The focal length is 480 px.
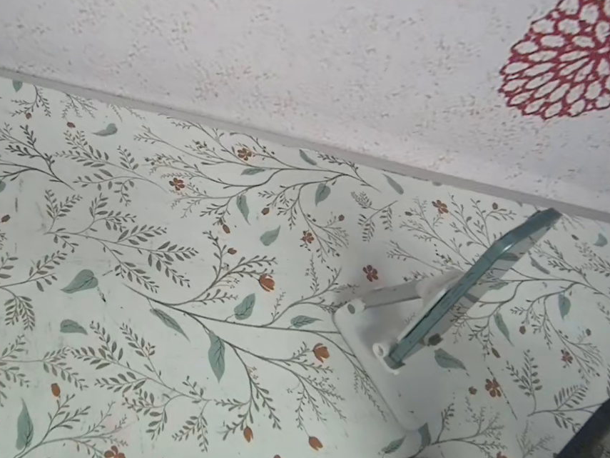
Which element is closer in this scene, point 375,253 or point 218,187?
point 218,187

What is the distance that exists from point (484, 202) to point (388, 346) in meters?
0.289

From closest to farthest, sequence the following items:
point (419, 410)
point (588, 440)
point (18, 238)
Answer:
point (588, 440) → point (18, 238) → point (419, 410)

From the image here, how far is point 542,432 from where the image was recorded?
521 mm

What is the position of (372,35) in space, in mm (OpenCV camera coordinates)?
(59, -182, 526)

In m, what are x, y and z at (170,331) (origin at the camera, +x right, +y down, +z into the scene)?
(-0.114, 0.082, 0.390)

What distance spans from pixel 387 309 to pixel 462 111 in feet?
0.842

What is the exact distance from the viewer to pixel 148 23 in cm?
46.3

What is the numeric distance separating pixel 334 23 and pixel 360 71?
0.067m

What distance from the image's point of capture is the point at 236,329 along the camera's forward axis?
0.421 m

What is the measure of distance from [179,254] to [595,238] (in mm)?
531

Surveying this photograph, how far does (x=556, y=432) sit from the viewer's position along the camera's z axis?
528 mm

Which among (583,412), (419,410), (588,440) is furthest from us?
(583,412)

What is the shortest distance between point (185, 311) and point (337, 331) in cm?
14.5

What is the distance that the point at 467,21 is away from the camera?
0.533 meters

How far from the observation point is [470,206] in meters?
0.652

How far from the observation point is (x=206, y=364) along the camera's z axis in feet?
1.284

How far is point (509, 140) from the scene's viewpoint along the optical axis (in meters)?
0.678

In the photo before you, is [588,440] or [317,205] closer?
[588,440]

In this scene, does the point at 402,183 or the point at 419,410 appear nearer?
the point at 419,410

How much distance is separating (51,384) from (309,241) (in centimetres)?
28.3

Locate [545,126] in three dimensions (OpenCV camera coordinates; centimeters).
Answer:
(26.0, -11.1, 66.9)

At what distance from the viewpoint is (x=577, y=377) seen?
578 mm
